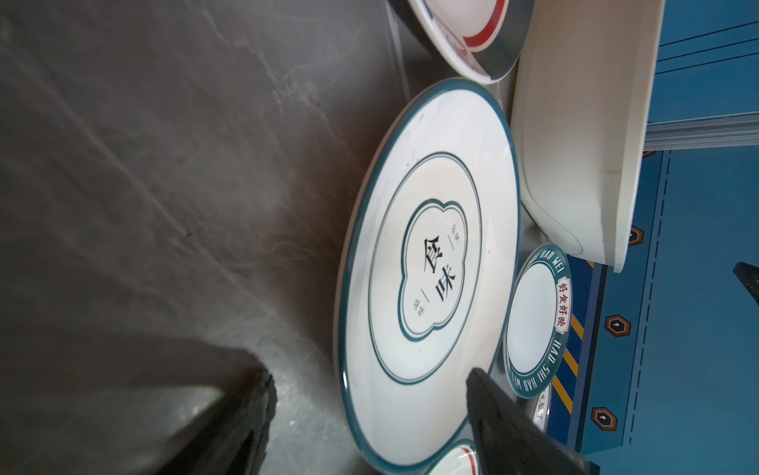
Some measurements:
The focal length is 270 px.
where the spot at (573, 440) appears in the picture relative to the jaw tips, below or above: below
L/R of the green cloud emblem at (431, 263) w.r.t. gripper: right
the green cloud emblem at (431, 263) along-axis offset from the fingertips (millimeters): 78
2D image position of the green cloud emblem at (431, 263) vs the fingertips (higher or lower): higher
